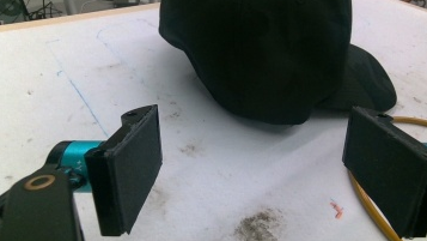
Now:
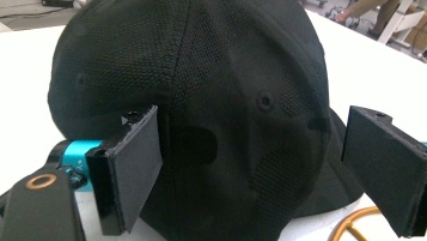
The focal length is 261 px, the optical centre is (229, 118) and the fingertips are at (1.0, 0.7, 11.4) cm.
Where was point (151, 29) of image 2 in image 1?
out of view
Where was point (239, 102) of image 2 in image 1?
out of view
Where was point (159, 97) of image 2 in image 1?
out of view
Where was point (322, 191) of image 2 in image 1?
[350, 95]
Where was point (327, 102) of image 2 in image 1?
[345, 4]
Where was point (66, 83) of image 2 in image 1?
out of view
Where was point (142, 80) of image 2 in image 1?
out of view
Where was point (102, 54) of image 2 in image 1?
out of view
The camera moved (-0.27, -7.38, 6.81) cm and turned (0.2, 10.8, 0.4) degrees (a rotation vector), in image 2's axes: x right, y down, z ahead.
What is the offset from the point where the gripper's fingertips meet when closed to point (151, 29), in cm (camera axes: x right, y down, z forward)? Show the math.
In image 1: out of view, so can't triangulate
Estimated depth ~ 11.4 cm
Right of the camera = (x - centre x) * depth / focal length = (151 - 229) * 11.4 / 261 = -3.4 cm
Down from the camera = (y - centre y) * depth / focal length = (29 - 118) * 11.4 / 261 = -3.9 cm
From the fingertips = (right, down, depth) - fingertips = (-3.4, -3.9, 11.4) - (1.0, 0.7, 11.4) = (-4.4, -4.6, 0.0) cm
If I closed now, would that point be between the fingertips? no
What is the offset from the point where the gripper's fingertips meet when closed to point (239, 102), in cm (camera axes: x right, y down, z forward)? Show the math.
In image 1: out of view, so can't triangulate
Estimated depth ~ 10.7 cm
Right of the camera = (x - centre x) * depth / focal length = (239 - 229) * 10.7 / 261 = 0.4 cm
Down from the camera = (y - centre y) * depth / focal length = (102 - 118) * 10.7 / 261 = -0.7 cm
From the fingertips = (right, down, depth) - fingertips = (0.4, -0.7, 10.7) - (1.0, 0.7, 11.4) = (-0.6, -1.4, -0.7) cm
If I closed now, would that point be between the fingertips? maybe
